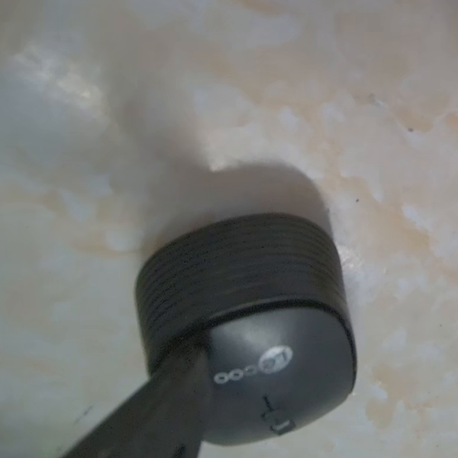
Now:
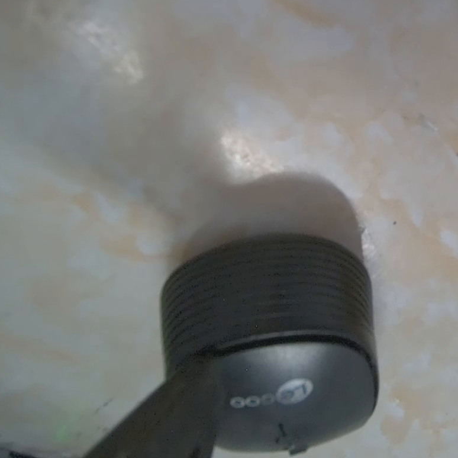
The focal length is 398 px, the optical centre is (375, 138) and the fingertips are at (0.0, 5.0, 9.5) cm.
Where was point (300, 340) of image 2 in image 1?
[276, 306]
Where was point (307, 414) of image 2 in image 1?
[290, 383]
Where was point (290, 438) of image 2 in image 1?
[276, 413]
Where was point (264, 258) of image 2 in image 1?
[233, 240]
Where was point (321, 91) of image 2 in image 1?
[274, 76]
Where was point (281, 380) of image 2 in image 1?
[262, 349]
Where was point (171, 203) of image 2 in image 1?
[139, 197]
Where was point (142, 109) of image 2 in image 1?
[103, 104]
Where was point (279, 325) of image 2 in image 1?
[255, 295]
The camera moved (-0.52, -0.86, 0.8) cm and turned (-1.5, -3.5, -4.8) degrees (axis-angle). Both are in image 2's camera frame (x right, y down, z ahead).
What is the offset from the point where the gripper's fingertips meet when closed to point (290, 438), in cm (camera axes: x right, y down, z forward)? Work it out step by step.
Match in image 1: (276, 413)
Lens distortion: small
Corrected for the turn = (276, 413) rotated by (1.5, 3.5, 4.8) degrees = (281, 386)
Shift in y = 386 − 438 = -52 px
Pixels from centre = 386 − 138 = 248 px
Depth = (focal length × move down − pixels from centre × move ahead) ÷ shift = (398 × (-0.86) − 248 × 0.8) ÷ (-52) = (-342.28 − 198.4) ÷ (-52) = -540.68 ÷ (-52) = 10.4 cm
Right of the camera ≈ -2.3 cm
Down from the camera ≈ 7.3 cm
Offset = (right, down, depth) − fingertips = (-2.3, 7.3, 10.4) − (0.0, 5.0, 9.5) = (-2.3, 2.3, 0.9) cm
Between the fingers? no
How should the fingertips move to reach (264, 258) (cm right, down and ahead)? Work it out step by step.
Match in image 1: (233, 240)
Lens distortion: small
Corrected for the turn = (233, 240) rotated by (1.5, 3.5, 4.8) degrees = (253, 216)
Shift in y = 216 − 258 = -42 px
Pixels from centre = 216 − 138 = 78 px
Depth = (focal length × move down − pixels from centre × move ahead) ÷ shift = (398 × (-0.86) − 78 × 0.8) ÷ (-42) = (-342.28 − 62.4) ÷ (-42) = -404.68 ÷ (-42) = 9.6 cm
Right of the camera ≈ -2.7 cm
Down from the camera ≈ 2.7 cm
Offset = (right, down, depth) − fingertips = (-2.7, 2.7, 9.6) − (0.0, 5.0, 9.5) = (-2.7, -2.3, 0.1) cm
Between the fingers? no
